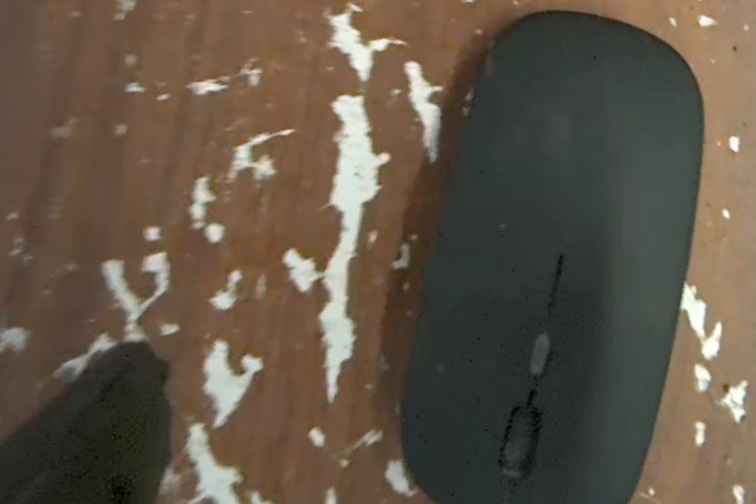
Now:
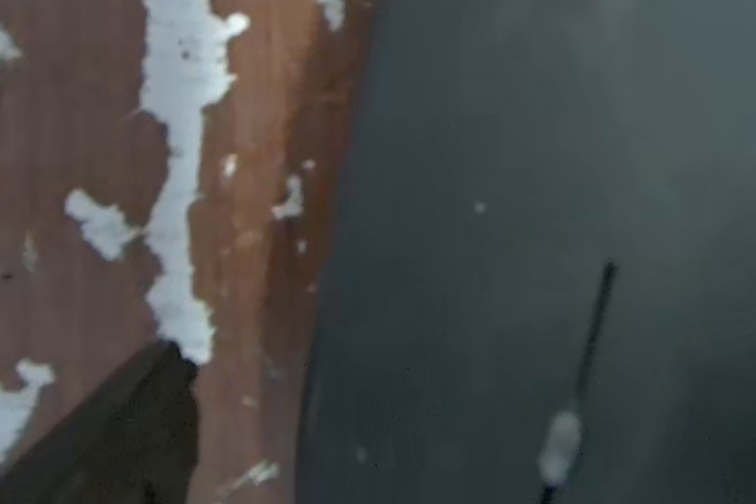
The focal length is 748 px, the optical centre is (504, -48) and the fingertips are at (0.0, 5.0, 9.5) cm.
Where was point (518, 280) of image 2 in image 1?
[519, 263]
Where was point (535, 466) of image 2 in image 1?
[527, 367]
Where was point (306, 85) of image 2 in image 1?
[416, 192]
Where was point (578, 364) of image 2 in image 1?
[547, 308]
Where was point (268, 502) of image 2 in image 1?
[375, 457]
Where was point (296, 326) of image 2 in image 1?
[399, 336]
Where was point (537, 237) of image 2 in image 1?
[528, 241]
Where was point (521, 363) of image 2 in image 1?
[520, 308]
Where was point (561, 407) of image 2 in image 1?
[540, 331]
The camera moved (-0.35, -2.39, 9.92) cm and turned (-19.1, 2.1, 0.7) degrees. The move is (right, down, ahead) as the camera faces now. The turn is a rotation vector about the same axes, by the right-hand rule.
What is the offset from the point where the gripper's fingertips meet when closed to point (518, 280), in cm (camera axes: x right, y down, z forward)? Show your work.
Same point in image 1: (519, 263)
Lens distortion: small
Without the rotation = (519, 263) rotated by (19.1, -2.1, -0.7) degrees = (493, -3)
Shift in y = -3 - 280 = -283 px
Pixels from centre = -3 - (-48) = 45 px
Depth = (focal length · move down - pixels from centre · move ahead) / shift = (748 · (-2.39) - 45 · 9.92) / (-283) = (-1787.72 - 446.4) / (-283) = -2234.12 / (-283) = 7.9 cm
Right of the camera ≈ 0.2 cm
Down from the camera ≈ 3.3 cm
From the fingertips = (right, down, depth) - fingertips = (0.2, 3.3, 7.9) - (0.0, 5.0, 9.5) = (0.2, -1.7, -1.6) cm
Would closing now pinch that exact spot? no
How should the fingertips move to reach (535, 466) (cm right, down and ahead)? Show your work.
Same point in image 1: (527, 367)
Lens distortion: small
Without the rotation = (527, 367) rotated by (19.1, -2.1, -0.7) degrees = (501, 83)
Shift in y = 83 - 466 = -383 px
Pixels from centre = 83 - (-48) = 131 px
Depth = (focal length · move down - pixels from centre · move ahead) / shift = (748 · (-2.39) - 131 · 9.92) / (-383) = (-1787.72 - 1299.52) / (-383) = -3087.24 / (-383) = 8.1 cm
Right of the camera ≈ 0.3 cm
Down from the camera ≈ 5.2 cm
From the fingertips = (right, down, depth) - fingertips = (0.3, 5.2, 8.1) - (0.0, 5.0, 9.5) = (0.3, 0.2, -1.4) cm
Would closing now pinch that exact spot? yes
